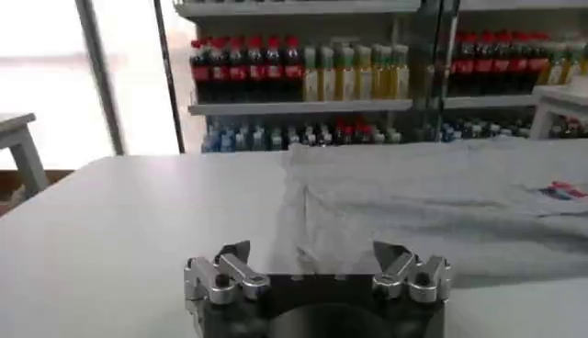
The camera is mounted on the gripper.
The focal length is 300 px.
In this picture, how far from the camera is the surface at [94, 120]?
[A] 1.894 m
[B] 3.040 m
[A] 1.894 m
Where along the depth axis is the surface at [311, 186], counting from the camera?
[A] 0.670 m
[B] 0.366 m
[C] 1.225 m
[B] 0.366 m
Which one's nearer, the surface at [296, 106] or the surface at [167, 272]?
[A] the surface at [296, 106]
[B] the surface at [167, 272]
[B] the surface at [167, 272]
Determine the distance from the surface at [94, 120] to the surface at [311, 186].
[A] 0.948 m
[B] 2.026 m
[B] 2.026 m
If you measured straight from the surface at [296, 106] to the surface at [22, 152] with a ruler, what would you get?
[A] 2.402 m
[B] 1.449 m
[C] 0.527 m
[D] 0.874 m
[D] 0.874 m
How far apart, point to point, are the surface at [167, 272] and the surface at [18, 27]?
[A] 1.053 m
[B] 2.213 m
[B] 2.213 m
